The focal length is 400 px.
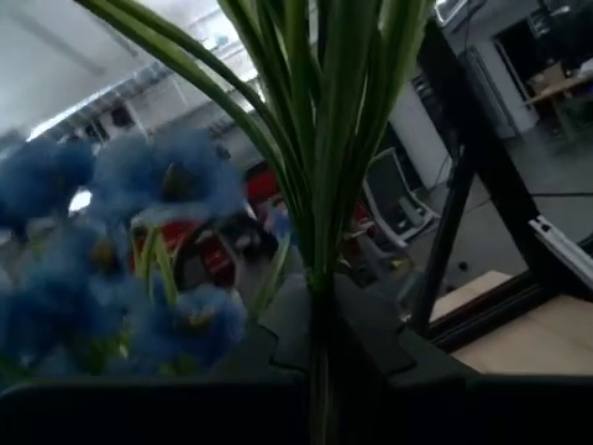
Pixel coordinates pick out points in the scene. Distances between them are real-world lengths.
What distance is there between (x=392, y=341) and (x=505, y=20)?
520.9 centimetres

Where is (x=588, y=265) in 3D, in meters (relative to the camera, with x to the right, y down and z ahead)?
(0.346, 0.051, 0.474)

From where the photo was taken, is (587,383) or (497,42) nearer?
(587,383)

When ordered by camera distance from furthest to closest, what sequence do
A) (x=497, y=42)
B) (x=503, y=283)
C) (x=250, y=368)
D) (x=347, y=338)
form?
(x=497, y=42)
(x=503, y=283)
(x=347, y=338)
(x=250, y=368)

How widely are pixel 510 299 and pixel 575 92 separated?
14.946 ft

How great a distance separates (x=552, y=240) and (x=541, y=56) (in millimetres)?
4726

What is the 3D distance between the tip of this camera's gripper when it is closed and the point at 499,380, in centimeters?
7.5

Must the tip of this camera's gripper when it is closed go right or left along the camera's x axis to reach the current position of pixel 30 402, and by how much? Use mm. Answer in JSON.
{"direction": "left", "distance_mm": 32}

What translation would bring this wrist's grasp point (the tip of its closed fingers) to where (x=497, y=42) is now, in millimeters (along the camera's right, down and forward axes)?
(2148, -1952, 4207)

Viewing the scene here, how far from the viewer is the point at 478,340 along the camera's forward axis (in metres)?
0.546

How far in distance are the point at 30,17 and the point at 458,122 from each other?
396.8 centimetres

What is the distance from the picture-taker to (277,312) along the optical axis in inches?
3.17

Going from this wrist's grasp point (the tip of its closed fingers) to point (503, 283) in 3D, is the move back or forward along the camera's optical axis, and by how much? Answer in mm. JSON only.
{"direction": "forward", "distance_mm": 490}

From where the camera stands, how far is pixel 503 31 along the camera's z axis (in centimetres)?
428.6

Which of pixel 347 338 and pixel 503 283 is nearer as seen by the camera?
pixel 347 338

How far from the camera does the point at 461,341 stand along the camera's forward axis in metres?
0.546

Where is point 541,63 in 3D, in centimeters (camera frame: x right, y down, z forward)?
(260.0, -168.4, 426.0)

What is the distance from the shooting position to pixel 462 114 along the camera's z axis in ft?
1.689

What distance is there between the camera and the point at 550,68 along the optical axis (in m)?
4.214

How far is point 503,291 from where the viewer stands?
58.6cm

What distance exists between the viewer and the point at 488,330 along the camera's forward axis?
0.545 meters

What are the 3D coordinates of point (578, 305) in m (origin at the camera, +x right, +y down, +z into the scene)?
(0.350, 0.104, 0.497)

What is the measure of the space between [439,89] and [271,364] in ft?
1.735

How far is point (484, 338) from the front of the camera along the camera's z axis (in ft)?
1.781

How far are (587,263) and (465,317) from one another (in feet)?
0.575

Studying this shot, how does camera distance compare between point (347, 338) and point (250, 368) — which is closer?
point (250, 368)

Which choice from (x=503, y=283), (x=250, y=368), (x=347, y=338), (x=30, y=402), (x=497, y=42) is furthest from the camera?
(x=497, y=42)
